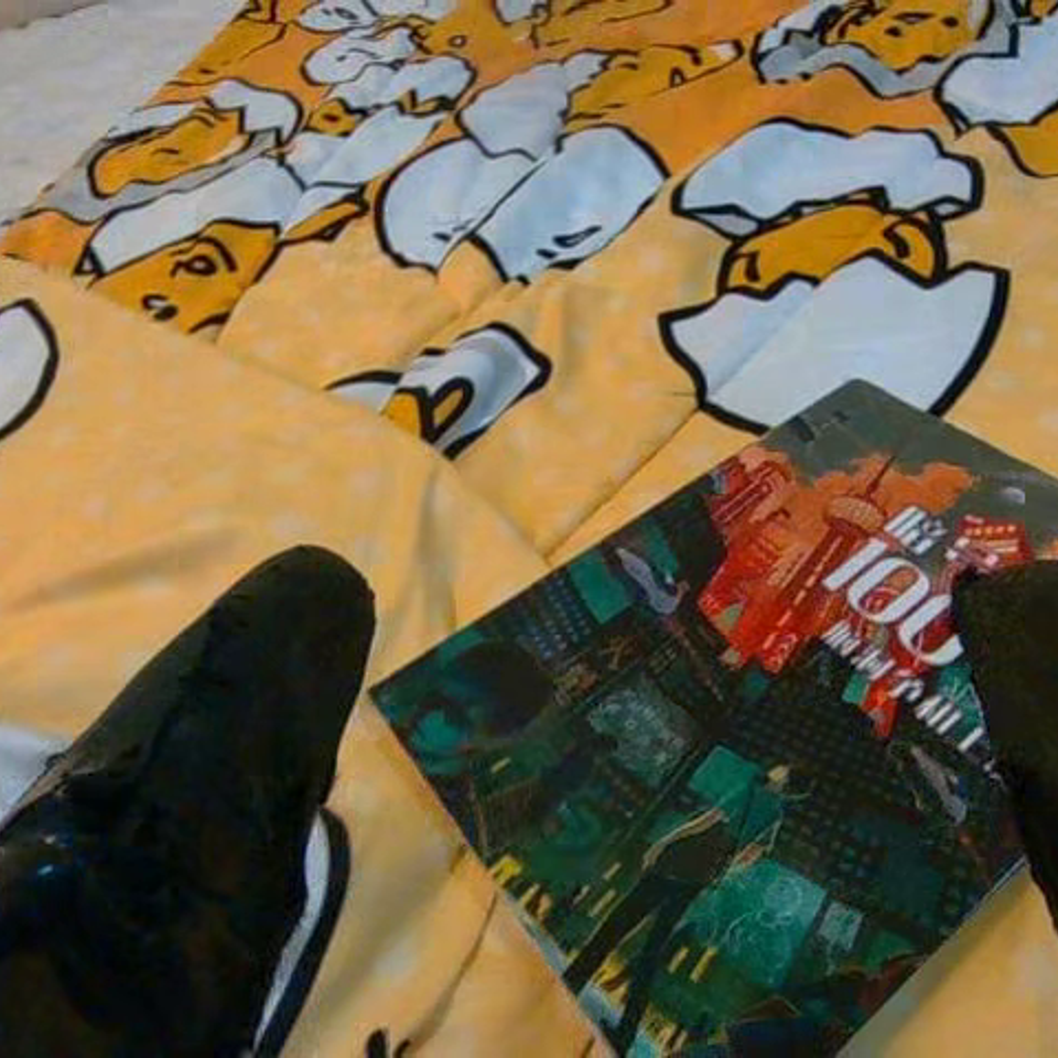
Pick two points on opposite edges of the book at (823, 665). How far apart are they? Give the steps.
Actual size ≈ 14.3 cm
Opposite edges: (699, 481), (981, 900)
Apparent size = √((981 - 699)² + (900 - 481)²) = 505 px
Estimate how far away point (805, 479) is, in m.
0.287
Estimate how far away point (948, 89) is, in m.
0.468
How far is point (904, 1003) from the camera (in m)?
0.192
